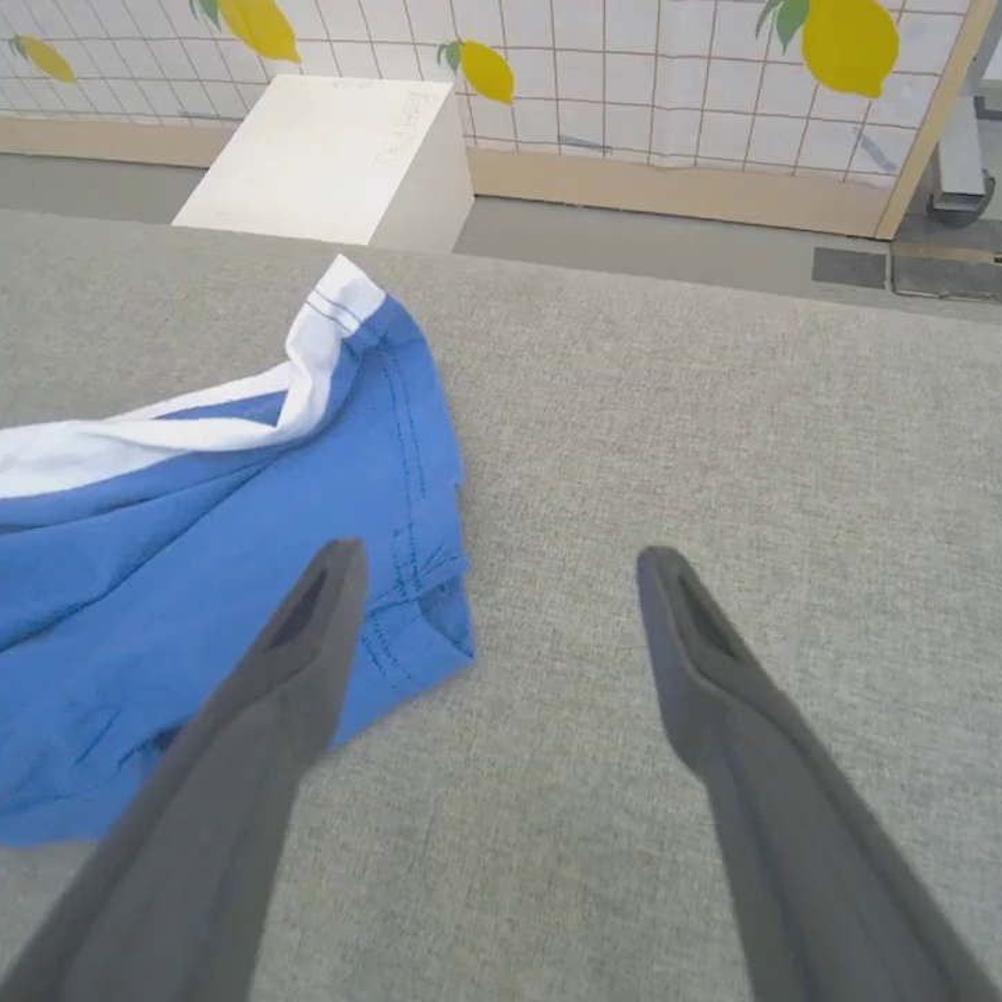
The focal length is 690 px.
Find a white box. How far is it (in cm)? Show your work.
Pixel: (338, 169)
Edge pixels: (224, 150), (467, 169)
Span in pixels = √((467 - 224)² + (169 - 150)²) = 244 px
Physical span ≈ 26.8 cm
Depth = focal length × physical span / span in pixels = 690 × 26.8 / 244 = 75.8 cm
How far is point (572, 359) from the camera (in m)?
0.263
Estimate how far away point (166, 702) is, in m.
0.172
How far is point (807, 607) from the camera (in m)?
0.197
